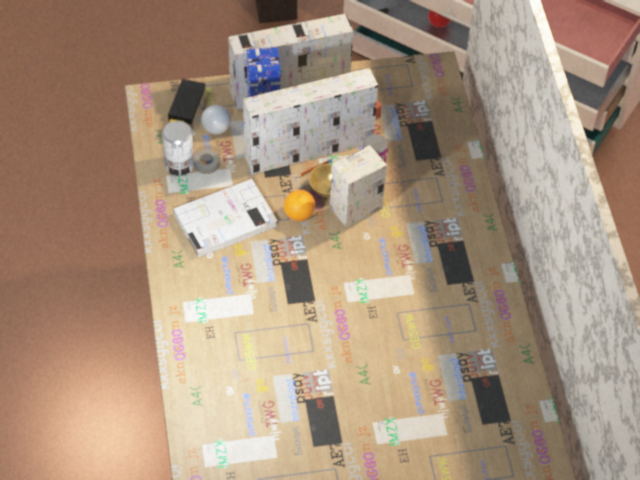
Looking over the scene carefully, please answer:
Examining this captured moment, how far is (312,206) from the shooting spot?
3.528 meters

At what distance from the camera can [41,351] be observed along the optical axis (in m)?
4.436

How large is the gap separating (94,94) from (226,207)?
1568 mm

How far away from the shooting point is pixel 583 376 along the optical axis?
318.4 centimetres

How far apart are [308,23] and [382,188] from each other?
435 millimetres

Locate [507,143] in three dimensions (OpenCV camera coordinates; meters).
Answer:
(0.419, -0.216, 3.592)

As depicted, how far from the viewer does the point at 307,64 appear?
369.4cm

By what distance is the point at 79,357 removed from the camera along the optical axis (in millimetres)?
4428

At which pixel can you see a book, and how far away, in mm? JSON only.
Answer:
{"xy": [225, 217], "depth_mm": 3537}

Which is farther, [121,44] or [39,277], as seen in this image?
[121,44]

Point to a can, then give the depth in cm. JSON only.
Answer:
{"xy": [178, 148], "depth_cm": 354.4}

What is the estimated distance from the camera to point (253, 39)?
362.5cm

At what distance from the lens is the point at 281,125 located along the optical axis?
3.531 m

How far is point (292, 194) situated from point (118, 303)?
3.814 ft

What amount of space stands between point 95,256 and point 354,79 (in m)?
1.367

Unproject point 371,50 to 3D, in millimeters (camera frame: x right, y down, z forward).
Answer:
(162, -596, 5052)

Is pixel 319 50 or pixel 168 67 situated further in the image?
pixel 168 67

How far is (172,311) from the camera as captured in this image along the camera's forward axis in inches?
134.34

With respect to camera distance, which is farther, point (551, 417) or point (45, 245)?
point (45, 245)
